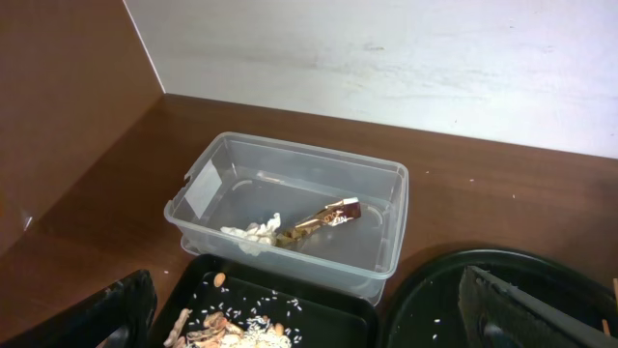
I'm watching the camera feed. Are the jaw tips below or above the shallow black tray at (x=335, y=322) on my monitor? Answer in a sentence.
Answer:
In the picture, the jaw tips are above the shallow black tray at (x=335, y=322).
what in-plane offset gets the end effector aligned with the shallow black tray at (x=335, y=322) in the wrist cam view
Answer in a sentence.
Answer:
That's 35 mm to the right and 288 mm down.
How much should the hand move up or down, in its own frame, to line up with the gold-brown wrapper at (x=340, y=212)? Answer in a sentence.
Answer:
For the arm to point straight at the gold-brown wrapper at (x=340, y=212), its up/down shift in the gripper's own frame is 201 mm down.
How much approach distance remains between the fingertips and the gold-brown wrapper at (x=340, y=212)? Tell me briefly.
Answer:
Around 352 mm to go.
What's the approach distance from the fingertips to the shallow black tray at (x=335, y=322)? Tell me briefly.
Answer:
Still 218 mm.
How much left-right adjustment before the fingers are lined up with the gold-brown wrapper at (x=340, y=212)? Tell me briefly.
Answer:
Best guess: 49 mm to the right.
